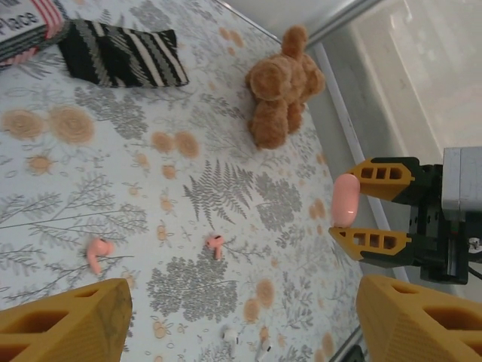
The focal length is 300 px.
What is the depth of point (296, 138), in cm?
67.6
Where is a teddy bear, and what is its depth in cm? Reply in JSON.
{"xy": [285, 78], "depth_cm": 45.9}
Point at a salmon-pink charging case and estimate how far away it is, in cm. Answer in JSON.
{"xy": [345, 200], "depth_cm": 24.4}
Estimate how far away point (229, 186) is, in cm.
44.3
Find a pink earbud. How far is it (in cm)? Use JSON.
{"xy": [99, 248], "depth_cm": 26.3}
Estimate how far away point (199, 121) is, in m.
0.440
